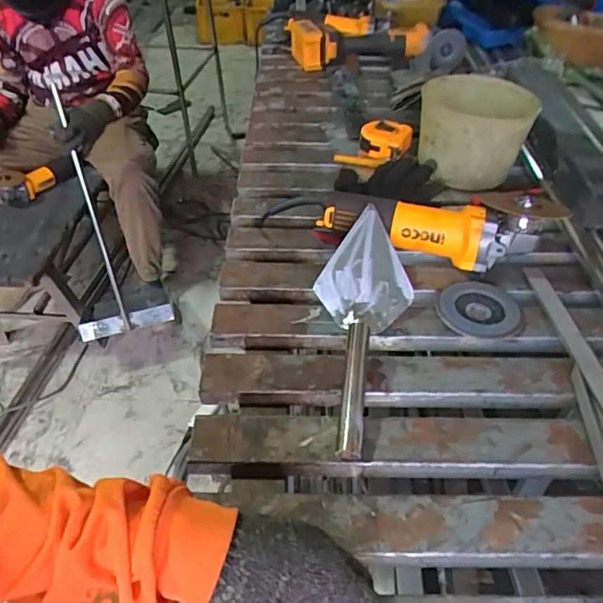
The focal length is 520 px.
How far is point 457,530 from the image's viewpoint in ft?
1.343

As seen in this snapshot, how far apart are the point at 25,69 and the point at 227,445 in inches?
65.13

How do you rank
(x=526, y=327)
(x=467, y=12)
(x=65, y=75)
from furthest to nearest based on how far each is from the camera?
(x=65, y=75)
(x=467, y=12)
(x=526, y=327)

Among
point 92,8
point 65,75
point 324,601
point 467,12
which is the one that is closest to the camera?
point 324,601

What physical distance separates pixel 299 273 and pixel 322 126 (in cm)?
41.0

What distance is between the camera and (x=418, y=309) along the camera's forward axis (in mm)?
585

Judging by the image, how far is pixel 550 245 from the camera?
0.681 metres

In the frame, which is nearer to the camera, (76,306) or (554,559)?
(554,559)

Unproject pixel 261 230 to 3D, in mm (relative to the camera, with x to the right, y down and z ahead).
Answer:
(-56, -99, 714)

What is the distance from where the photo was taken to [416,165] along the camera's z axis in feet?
2.534

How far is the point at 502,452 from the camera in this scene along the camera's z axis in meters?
0.461

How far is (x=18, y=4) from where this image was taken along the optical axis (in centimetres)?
142.3

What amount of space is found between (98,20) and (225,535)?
1.601m

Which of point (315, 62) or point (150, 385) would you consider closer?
point (315, 62)

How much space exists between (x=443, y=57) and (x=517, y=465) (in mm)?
951

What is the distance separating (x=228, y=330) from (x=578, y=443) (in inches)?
13.97

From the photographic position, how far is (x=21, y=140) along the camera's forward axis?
163.7 cm

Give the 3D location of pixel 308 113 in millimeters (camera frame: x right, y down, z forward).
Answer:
(13, -359, 987)

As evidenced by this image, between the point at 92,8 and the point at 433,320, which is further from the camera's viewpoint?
the point at 92,8

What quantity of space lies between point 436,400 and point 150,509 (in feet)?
1.000

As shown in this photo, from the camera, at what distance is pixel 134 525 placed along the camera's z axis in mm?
301

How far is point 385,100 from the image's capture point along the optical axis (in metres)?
0.999

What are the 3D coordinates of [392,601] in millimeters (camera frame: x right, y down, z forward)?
(65, 214, 369)
